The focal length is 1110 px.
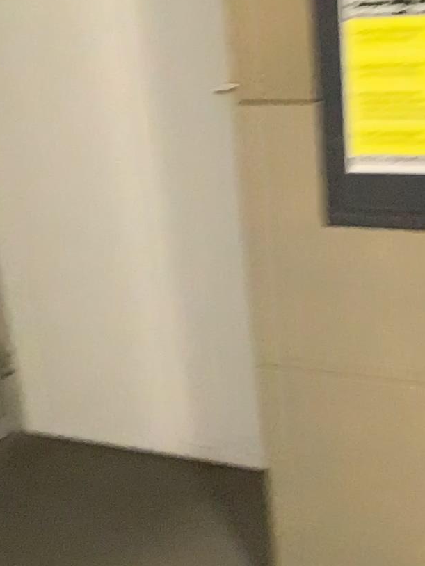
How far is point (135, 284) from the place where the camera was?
9.34 ft

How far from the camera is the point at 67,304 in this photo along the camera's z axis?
2976mm

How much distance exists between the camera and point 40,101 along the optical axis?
2770 mm

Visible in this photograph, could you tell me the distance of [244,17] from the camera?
210 cm

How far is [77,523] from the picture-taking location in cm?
270

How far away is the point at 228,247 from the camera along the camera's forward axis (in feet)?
8.79

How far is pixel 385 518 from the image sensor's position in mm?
2141

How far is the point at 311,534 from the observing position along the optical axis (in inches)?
88.3

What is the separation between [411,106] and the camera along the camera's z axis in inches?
71.4
